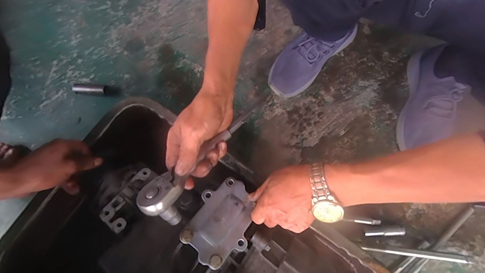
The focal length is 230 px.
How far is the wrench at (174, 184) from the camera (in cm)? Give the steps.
Edge pixels: (263, 97), (172, 225)
Real span across the line of sight ~ 22.9 cm
Span in pixels = sqrt((263 - 172)**2 + (225 - 97)**2) = 157 px
Distance from the camera = focal length * real span / span in pixels = 230 * 22.9 / 157 = 33.5 cm
